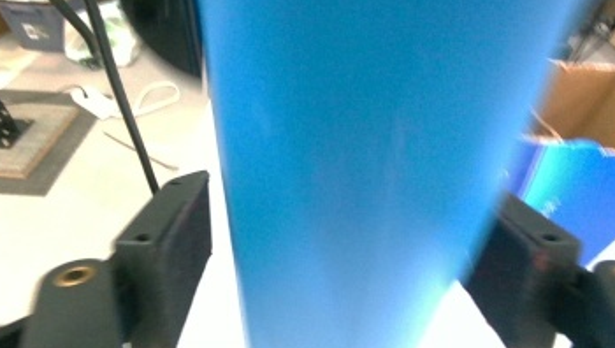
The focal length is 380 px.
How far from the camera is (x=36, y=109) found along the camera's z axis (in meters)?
1.777

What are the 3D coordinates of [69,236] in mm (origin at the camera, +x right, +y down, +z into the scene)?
(-797, 209, 1234)

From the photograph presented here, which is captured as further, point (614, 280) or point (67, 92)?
point (67, 92)

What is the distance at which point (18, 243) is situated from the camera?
1.208m

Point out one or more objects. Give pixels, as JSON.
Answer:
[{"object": "bottle", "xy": [357, 141]}]

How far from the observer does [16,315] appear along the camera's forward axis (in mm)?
1026

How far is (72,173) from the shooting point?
4.813 ft

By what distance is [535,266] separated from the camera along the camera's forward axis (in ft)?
0.209

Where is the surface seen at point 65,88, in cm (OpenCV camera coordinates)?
(-127.0, -44.8, 193.7)

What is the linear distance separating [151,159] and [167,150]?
72mm

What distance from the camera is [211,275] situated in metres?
0.338

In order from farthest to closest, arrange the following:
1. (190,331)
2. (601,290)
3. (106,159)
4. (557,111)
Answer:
(106,159) → (557,111) → (190,331) → (601,290)

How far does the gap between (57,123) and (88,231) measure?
745 mm

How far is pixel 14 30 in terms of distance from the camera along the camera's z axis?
225.1cm

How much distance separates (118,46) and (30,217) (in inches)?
53.85

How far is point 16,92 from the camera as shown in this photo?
1.878 metres

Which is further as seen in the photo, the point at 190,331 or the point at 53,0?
the point at 53,0

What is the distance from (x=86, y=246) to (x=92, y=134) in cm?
66.3
